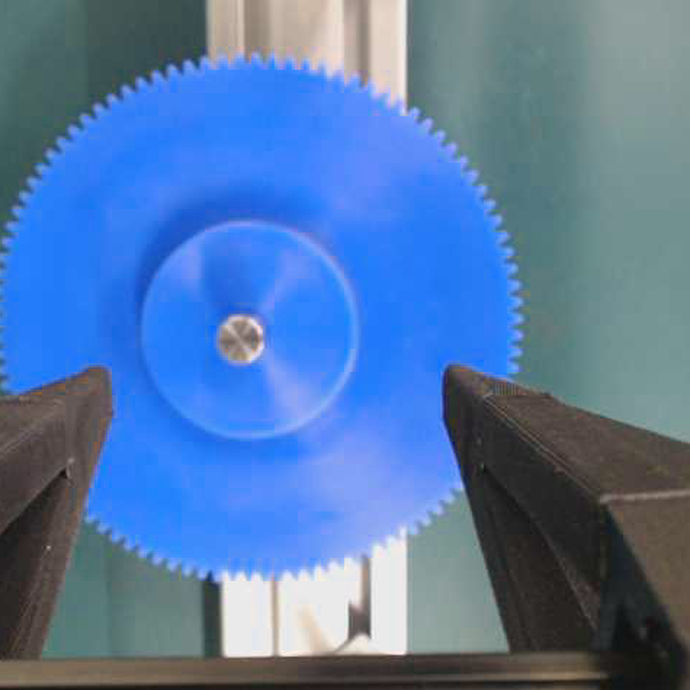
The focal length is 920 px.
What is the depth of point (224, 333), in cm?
23.5
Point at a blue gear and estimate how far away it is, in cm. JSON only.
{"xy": [260, 189], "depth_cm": 25.4}
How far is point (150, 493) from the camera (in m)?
0.266
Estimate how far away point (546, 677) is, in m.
0.084
